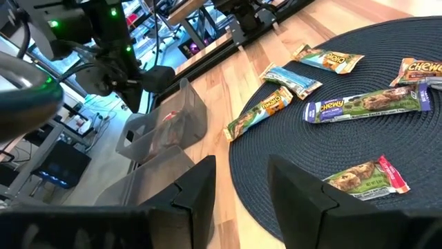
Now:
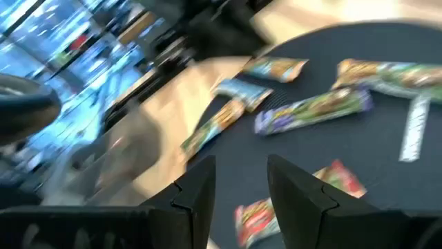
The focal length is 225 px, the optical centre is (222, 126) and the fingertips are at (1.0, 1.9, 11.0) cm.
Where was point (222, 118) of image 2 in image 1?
[269, 104]
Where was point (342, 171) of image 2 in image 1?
[387, 168]
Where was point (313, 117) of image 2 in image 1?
[365, 112]
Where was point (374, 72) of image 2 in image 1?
[439, 73]
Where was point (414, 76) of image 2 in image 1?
out of view
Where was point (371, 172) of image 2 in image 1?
[420, 171]
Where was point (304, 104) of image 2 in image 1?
[356, 99]
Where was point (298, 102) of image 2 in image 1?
[349, 97]
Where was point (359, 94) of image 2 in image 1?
[419, 94]
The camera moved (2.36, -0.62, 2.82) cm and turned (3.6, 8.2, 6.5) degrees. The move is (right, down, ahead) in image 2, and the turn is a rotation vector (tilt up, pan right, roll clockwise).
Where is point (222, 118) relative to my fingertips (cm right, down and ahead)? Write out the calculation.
Same point in image 1: (269, 104)
Lens distortion: small, but the point shifts too little to triangulate reliably
Estimated depth: about 37.7 cm
Right of the camera = (x - centre x) * depth / focal length = (222 - 222) * 37.7 / 225 = 0.0 cm
Down from the camera = (y - centre y) * depth / focal length = (118 - 126) * 37.7 / 225 = -1.3 cm
Offset = (right, down, depth) - fingertips = (0.0, -1.3, 37.7) - (1.0, 1.9, 11.0) = (-1.0, -3.2, 26.7) cm
Between the fingers? no
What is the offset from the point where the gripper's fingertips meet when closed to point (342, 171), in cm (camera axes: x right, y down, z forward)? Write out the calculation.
Same point in image 1: (387, 168)
Lens distortion: small
With the camera's turn undone = (387, 168) rotated by (-3.6, -8.2, -6.5) degrees = (347, 163)
Disparity in y = 163 - 171 = -8 px, too small to triangulate
Estimated depth: about 22.7 cm
Right of the camera: about 12.3 cm
Down from the camera: about 4.6 cm
Offset = (right, down, depth) - fingertips = (12.3, 4.6, 22.7) - (1.0, 1.9, 11.0) = (11.3, 2.7, 11.7) cm
Between the fingers? no
